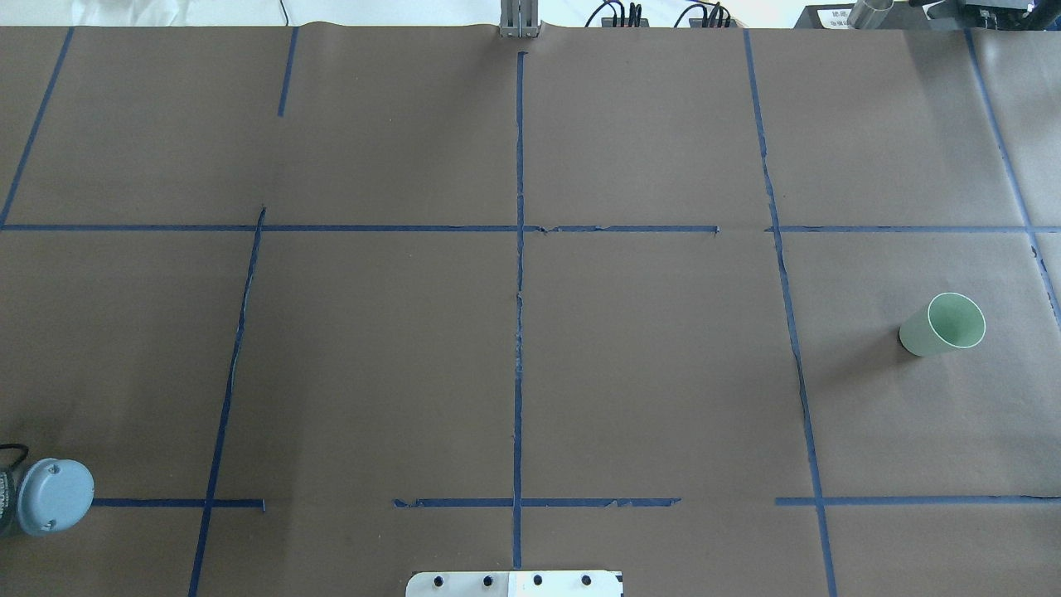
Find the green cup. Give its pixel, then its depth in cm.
(951, 319), 80.6 cm
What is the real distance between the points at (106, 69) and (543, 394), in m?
0.94
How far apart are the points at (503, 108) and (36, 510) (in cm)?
80.0
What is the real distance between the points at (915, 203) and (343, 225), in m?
0.90
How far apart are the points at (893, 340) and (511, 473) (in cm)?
57.8
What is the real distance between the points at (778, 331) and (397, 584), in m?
0.62
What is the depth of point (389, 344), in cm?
83.1
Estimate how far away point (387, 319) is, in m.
0.85
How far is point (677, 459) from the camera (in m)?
0.78
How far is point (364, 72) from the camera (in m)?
1.00
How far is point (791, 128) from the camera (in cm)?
97.3
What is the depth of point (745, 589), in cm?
72.2
